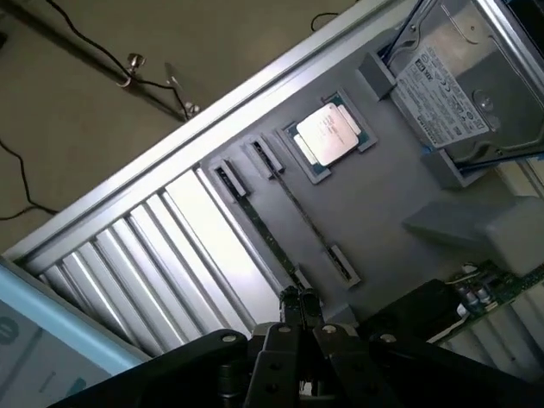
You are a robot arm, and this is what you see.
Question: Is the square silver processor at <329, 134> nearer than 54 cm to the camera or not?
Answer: yes

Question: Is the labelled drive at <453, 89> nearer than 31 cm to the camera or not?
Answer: yes

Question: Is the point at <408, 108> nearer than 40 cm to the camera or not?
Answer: yes

